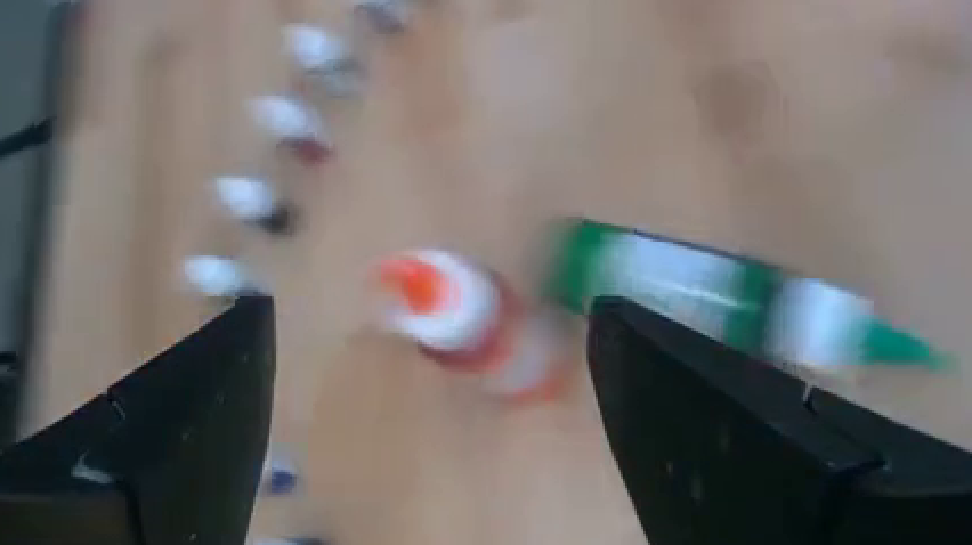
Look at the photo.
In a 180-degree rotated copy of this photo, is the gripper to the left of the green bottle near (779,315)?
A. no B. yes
A
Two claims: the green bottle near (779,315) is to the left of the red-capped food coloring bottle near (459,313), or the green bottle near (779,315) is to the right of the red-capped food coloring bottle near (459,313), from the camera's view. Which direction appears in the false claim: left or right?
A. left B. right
A
